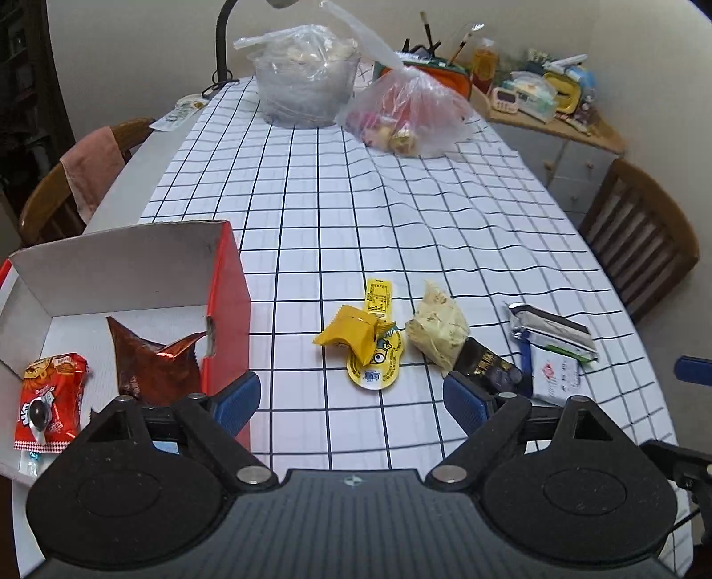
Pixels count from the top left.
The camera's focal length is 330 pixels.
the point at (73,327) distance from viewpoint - 28.4 cm
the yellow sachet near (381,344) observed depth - 29.9 cm
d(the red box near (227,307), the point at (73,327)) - 24.1 cm
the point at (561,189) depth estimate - 87.0 cm
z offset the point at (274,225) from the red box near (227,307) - 17.4 cm
